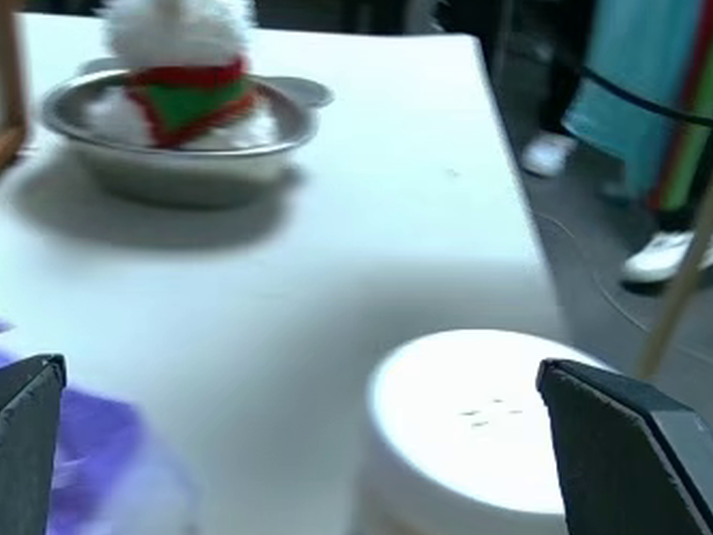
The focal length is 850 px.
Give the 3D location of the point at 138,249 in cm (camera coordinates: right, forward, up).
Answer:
(-11.6, 44.4, 1.0)

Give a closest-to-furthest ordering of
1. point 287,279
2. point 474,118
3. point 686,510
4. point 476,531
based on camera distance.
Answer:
point 686,510 → point 476,531 → point 287,279 → point 474,118

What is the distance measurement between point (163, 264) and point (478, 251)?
17.0 centimetres

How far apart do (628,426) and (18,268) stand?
37.8 centimetres

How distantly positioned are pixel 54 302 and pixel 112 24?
158 millimetres

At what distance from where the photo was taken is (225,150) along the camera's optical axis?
0.467 metres

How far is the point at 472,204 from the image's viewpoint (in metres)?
0.527

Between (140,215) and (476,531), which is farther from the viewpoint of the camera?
(140,215)

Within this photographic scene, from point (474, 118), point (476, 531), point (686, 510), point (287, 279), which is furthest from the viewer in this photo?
point (474, 118)

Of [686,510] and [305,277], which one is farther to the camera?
[305,277]

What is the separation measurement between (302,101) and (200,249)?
113 mm

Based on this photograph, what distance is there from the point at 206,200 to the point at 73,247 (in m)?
0.083

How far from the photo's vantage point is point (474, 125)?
0.634 m

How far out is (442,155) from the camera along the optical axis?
1.918 feet

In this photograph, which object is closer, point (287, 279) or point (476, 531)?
point (476, 531)

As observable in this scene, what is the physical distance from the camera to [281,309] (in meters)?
0.405

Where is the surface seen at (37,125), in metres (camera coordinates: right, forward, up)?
(-0.214, 0.558, 0.096)

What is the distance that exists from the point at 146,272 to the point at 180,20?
13.1 centimetres

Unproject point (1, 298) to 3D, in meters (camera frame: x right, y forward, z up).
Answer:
(-0.168, 0.387, -0.014)

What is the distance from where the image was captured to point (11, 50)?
1.590 ft

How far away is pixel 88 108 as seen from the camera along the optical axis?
48.2 centimetres

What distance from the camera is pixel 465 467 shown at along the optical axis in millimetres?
169

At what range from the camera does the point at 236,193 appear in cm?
48.6
